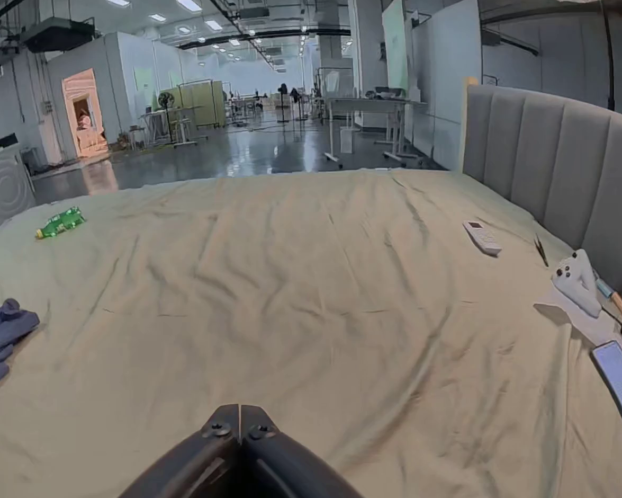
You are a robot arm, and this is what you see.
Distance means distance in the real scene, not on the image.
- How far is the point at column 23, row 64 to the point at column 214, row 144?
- The Euclidean distance from the point at column 23, row 64 to the point at column 214, row 144 measures 5.54 m.
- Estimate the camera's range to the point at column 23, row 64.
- The distance between the lens and the point at column 23, row 64 is 3.86 m.
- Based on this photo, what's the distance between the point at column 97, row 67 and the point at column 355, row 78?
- A string stretched from the point at column 97, row 67 to the point at column 355, row 78 would measure 5.78 m.
